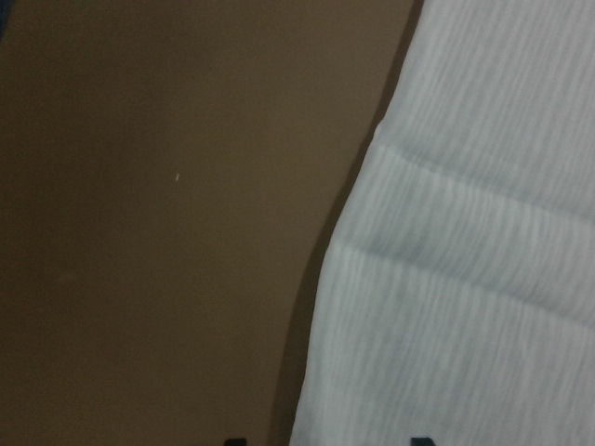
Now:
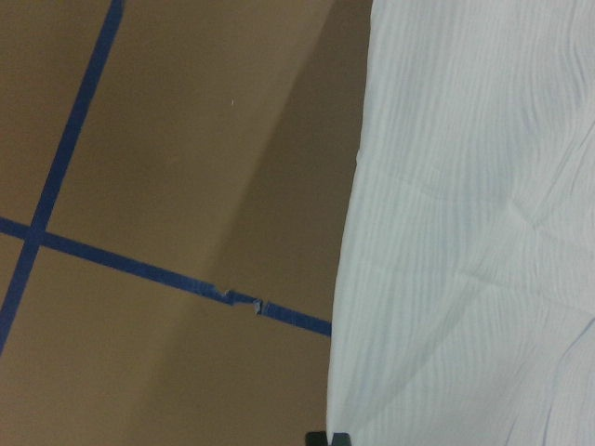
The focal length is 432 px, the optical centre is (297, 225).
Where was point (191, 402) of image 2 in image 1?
out of view
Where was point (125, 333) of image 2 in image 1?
out of view
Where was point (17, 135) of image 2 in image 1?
out of view
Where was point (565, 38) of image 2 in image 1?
out of view
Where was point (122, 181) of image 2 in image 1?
out of view
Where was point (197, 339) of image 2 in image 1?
out of view
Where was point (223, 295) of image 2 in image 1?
out of view
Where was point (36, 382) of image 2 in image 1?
out of view
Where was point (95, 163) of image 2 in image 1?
out of view
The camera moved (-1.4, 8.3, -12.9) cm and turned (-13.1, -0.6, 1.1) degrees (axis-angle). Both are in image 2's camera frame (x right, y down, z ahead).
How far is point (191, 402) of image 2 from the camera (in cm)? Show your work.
Same point in image 1: out of view, so can't triangulate
Depth by eye ≈ 32.0 cm
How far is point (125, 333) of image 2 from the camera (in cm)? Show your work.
Same point in image 1: out of view, so can't triangulate
Depth by eye ≈ 30.9 cm
